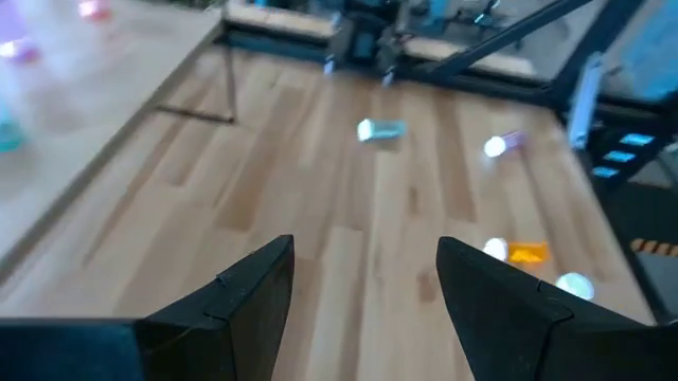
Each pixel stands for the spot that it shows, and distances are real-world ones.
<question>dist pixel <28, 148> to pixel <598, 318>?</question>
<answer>~0.299 m</answer>
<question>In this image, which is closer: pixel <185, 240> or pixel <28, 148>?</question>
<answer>Pixel <28, 148></answer>
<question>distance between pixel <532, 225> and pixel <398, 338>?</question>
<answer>~0.242 m</answer>
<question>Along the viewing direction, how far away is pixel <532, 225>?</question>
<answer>~0.437 m</answer>
